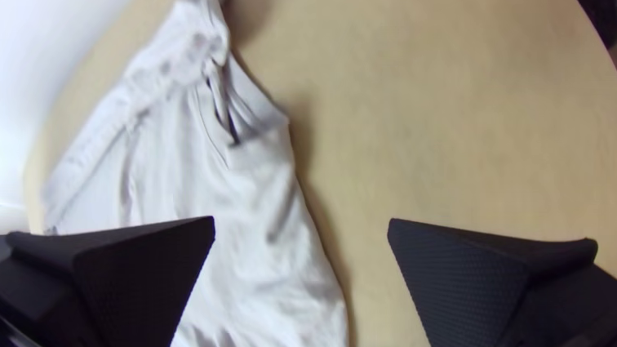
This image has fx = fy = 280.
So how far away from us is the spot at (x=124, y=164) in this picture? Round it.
30 cm
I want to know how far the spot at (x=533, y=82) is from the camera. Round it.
16 cm
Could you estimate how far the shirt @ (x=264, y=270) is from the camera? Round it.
23 cm
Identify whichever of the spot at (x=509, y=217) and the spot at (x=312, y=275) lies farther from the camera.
the spot at (x=312, y=275)
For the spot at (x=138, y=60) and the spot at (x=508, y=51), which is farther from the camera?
the spot at (x=138, y=60)
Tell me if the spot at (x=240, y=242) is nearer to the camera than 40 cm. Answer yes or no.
yes
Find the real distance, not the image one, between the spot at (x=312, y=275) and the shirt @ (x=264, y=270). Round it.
5 cm
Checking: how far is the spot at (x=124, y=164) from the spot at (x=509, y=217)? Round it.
41 cm
